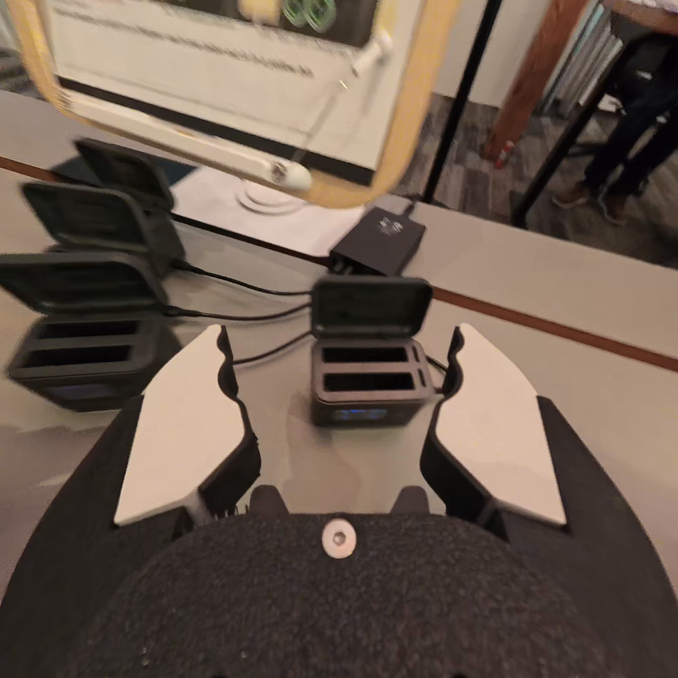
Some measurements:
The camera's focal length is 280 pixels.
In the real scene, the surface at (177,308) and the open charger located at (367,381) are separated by 17.0 centimetres, point to point.
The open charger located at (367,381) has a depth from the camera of 18.4 centimetres.
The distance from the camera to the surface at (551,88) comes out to 287.8 centimetres.
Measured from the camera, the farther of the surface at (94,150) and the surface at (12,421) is the surface at (94,150).
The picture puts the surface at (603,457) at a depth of 21.0 centimetres.
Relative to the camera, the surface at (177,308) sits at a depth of 23.7 centimetres.
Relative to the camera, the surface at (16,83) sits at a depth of 210.1 centimetres.
